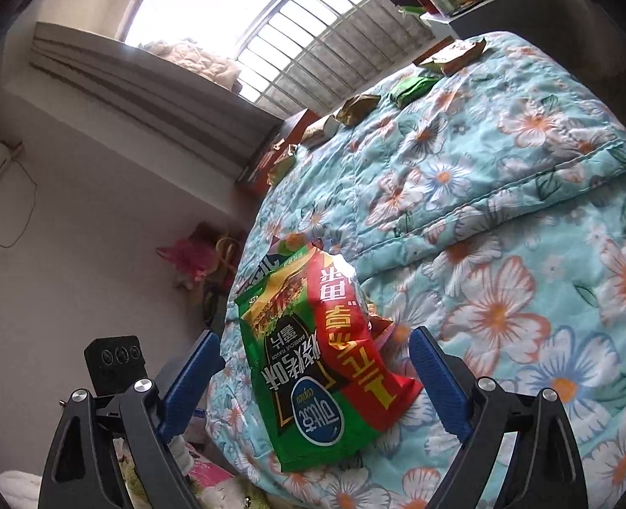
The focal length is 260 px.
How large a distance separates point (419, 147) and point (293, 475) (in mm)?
357

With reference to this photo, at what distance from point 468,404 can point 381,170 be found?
264 mm

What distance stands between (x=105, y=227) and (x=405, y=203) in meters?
1.772

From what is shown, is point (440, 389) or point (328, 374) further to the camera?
point (328, 374)

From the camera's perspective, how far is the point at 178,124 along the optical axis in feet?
3.880

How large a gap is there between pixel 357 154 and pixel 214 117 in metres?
1.259

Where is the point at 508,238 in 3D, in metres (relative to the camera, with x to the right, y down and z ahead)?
(0.133, -0.012, 0.138)

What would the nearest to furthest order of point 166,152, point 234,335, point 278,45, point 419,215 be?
point 419,215 < point 234,335 < point 166,152 < point 278,45

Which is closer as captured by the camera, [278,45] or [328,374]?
[328,374]

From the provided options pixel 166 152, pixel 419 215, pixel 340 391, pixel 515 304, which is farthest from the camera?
pixel 166 152

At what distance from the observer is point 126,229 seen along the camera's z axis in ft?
4.379

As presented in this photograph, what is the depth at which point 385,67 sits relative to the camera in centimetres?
169.9

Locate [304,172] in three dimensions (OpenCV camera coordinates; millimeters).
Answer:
(-14, -141, 425)

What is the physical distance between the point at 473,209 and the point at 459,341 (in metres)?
0.095

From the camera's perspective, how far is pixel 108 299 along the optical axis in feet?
3.951

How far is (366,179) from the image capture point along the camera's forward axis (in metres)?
0.291

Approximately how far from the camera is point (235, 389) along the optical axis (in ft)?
1.115

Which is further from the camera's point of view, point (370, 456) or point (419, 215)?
point (419, 215)

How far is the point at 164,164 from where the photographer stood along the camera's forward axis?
3.826ft

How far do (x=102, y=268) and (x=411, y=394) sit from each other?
5.760 ft

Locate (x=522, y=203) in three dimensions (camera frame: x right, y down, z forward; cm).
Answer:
(14.2, -3.6, 12.9)

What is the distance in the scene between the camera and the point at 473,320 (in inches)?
5.57

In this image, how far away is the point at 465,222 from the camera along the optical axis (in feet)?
0.538
